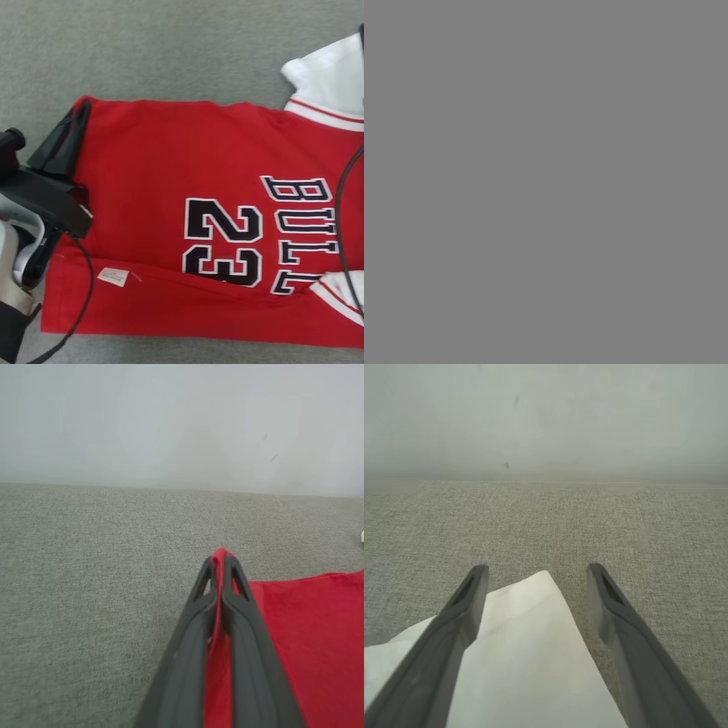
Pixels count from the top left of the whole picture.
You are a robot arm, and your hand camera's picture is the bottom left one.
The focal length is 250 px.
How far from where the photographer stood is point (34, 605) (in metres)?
0.146

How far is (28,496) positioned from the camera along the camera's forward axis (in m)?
0.239

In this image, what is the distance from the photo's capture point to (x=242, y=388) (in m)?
0.350

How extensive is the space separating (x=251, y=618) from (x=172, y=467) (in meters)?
0.374

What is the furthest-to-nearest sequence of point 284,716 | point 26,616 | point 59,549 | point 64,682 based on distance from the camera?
1. point 59,549
2. point 26,616
3. point 64,682
4. point 284,716

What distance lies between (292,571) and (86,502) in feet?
0.632

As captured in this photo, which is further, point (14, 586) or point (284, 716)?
point (14, 586)

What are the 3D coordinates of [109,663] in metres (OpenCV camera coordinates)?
(-0.035, 0.058, 0.128)

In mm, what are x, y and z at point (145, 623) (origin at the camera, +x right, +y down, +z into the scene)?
(-21, 44, 146)

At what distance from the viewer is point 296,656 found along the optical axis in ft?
0.445

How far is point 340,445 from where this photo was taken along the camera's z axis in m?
0.447

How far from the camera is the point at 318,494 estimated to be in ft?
1.701

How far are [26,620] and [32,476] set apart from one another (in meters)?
0.308

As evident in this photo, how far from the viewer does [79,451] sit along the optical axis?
36.9 cm

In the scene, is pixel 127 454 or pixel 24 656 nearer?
pixel 24 656

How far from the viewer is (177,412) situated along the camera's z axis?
1.172 feet

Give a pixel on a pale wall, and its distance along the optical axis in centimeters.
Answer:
[196, 420], 37.0 centimeters
